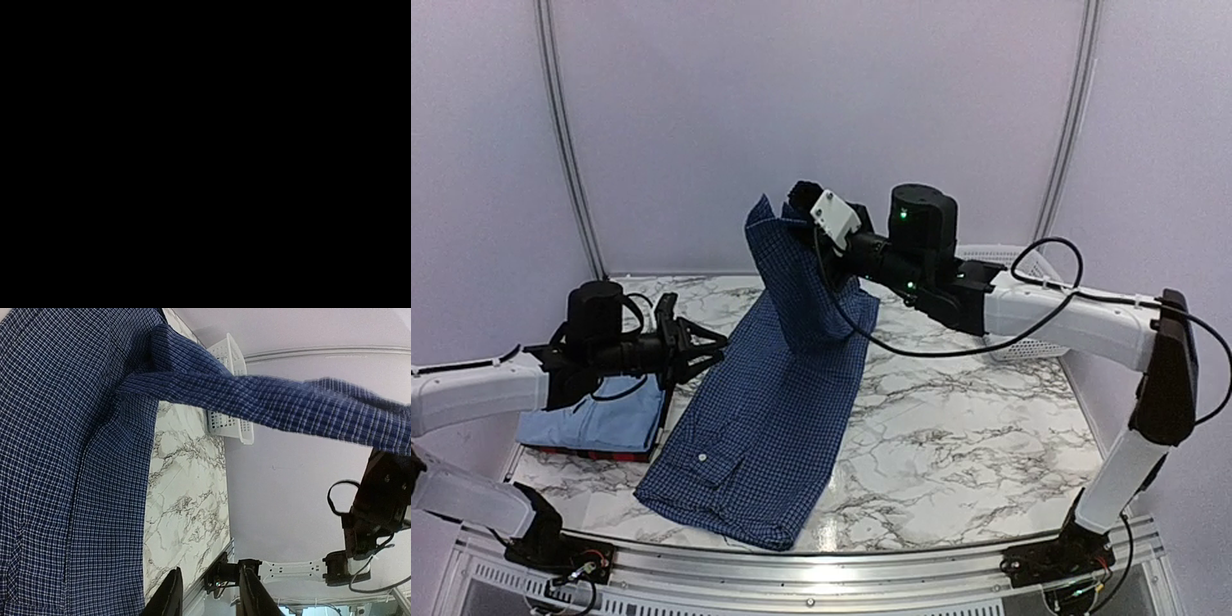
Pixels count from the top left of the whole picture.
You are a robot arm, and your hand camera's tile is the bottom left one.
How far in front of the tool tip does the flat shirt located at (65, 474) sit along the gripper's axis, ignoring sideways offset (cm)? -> 11.3 centimetres
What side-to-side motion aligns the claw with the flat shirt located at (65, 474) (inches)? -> left: 6.2 inches
